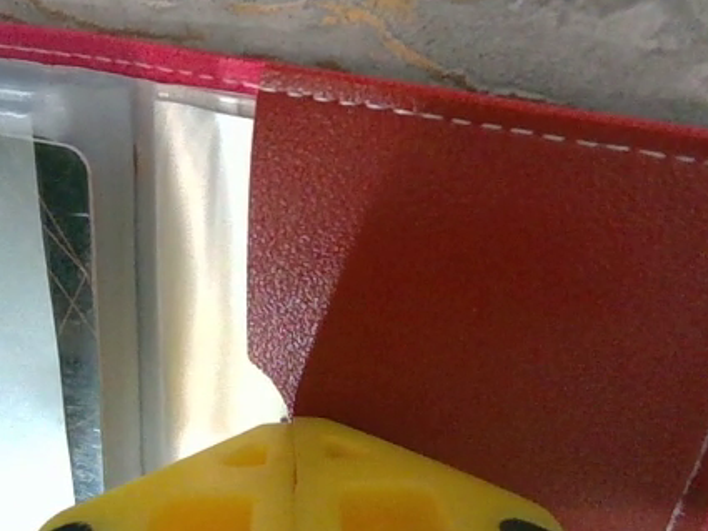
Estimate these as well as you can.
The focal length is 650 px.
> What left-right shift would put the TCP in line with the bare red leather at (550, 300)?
The lateral offset of the bare red leather at (550, 300) from the gripper fingertips is 2.9 centimetres right.
